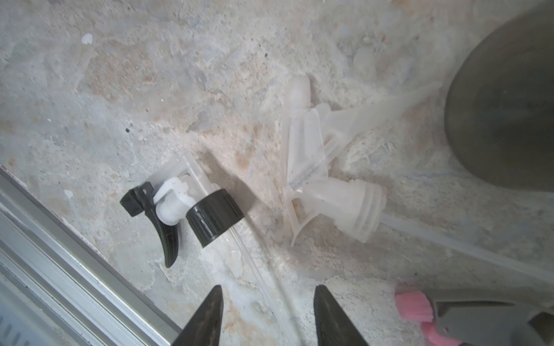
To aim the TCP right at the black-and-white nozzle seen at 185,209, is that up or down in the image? In this camera frame, the fingers aim at the black-and-white nozzle seen at 185,209 once they move up.
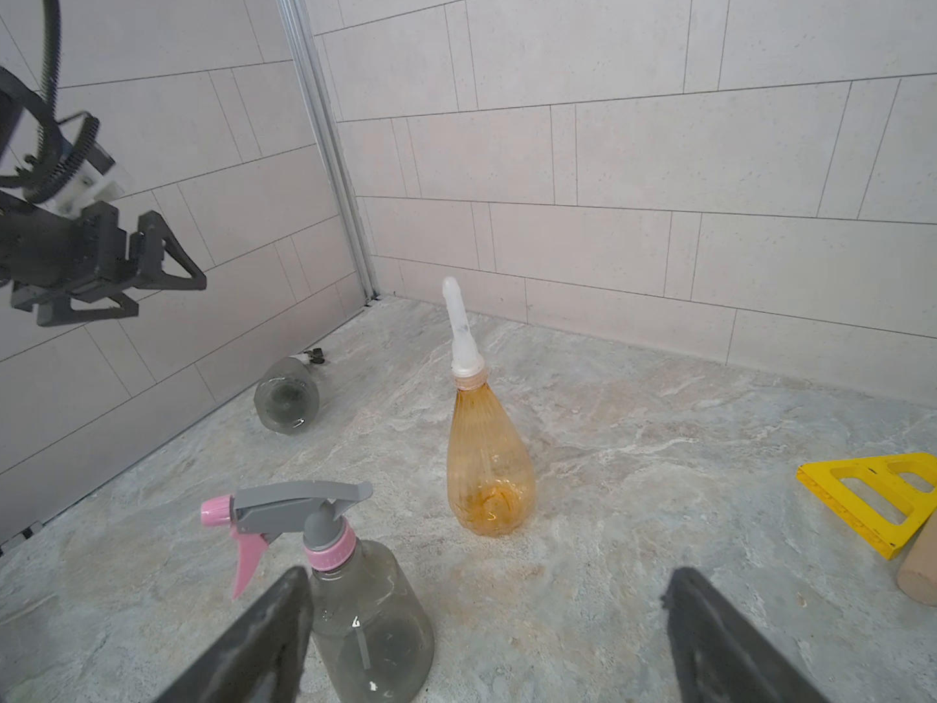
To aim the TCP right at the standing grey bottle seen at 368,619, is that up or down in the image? In this camera frame, the fingers aim at the standing grey bottle seen at 368,619 once they move down.
